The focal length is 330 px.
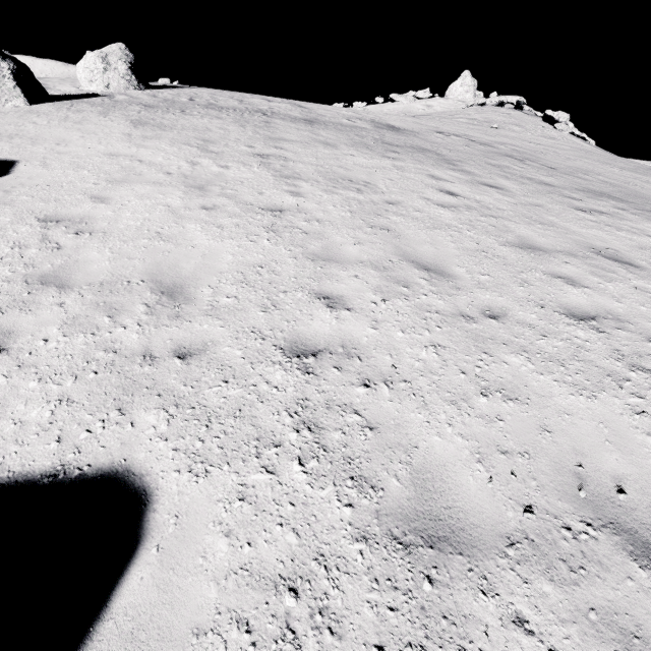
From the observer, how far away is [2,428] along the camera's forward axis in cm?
305

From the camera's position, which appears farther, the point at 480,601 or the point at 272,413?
the point at 272,413

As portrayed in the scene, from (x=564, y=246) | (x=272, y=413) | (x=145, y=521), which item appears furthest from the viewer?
(x=564, y=246)

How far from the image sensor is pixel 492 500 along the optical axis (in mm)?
2768

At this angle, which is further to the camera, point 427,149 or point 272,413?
point 427,149

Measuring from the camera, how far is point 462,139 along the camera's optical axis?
49.6ft

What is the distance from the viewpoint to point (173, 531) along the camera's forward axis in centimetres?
250

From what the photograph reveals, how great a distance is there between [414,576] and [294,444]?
4.48ft

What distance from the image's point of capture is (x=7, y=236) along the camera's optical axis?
5.63 meters

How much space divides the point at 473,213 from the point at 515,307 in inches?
146

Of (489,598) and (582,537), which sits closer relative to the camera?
(489,598)

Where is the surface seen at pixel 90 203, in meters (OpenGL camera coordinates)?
(-4.86, 2.51, -6.72)

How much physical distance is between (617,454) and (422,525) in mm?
2149

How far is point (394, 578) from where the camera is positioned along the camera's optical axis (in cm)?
234

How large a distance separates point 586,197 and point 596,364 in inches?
336

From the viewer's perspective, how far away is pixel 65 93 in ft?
53.8

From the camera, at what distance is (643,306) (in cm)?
517

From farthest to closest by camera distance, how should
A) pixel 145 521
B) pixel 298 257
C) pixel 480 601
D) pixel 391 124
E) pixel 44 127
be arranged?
pixel 391 124
pixel 44 127
pixel 298 257
pixel 145 521
pixel 480 601

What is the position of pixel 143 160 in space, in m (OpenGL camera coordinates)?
(-5.01, 4.56, -8.98)

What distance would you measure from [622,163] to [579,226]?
13921mm

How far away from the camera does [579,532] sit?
2.62 metres

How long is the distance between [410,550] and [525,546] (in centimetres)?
91

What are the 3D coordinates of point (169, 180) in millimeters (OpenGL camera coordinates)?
(-3813, 3540, -7949)
